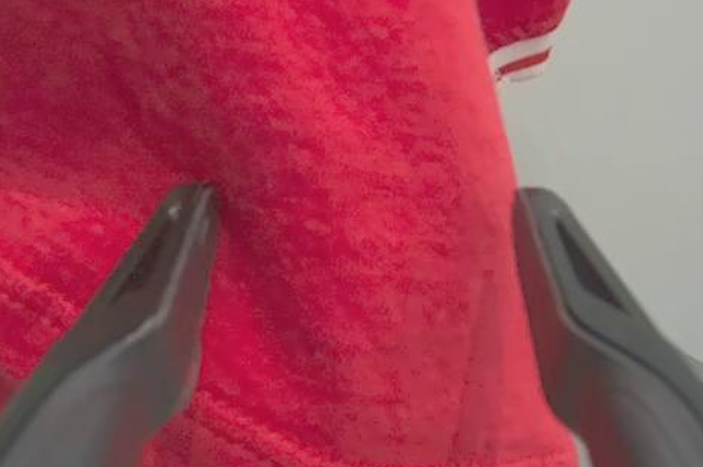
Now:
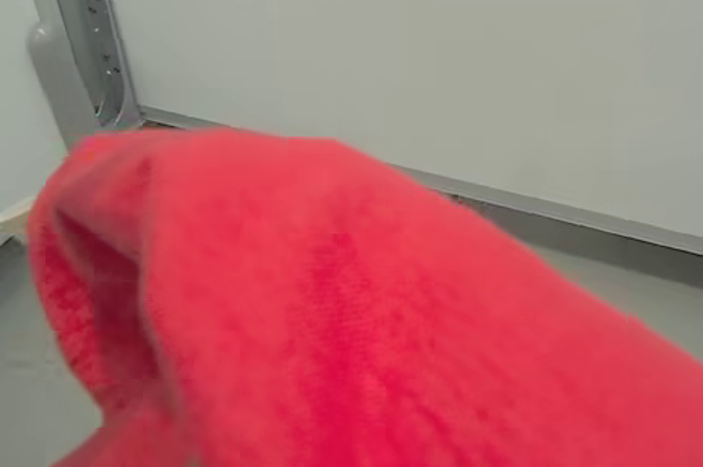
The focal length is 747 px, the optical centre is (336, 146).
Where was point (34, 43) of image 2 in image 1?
hidden
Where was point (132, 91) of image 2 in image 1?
hidden
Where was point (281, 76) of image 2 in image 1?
hidden
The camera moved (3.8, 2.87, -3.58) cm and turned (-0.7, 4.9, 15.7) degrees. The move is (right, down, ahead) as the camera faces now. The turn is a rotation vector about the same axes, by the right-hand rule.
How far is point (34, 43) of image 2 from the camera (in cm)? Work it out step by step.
Match in image 1: hidden, so can't triangulate
Depth by eye ≈ 70.9 cm
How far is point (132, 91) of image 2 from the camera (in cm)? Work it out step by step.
Match in image 1: hidden, so can't triangulate
Depth by eye ≈ 89.8 cm
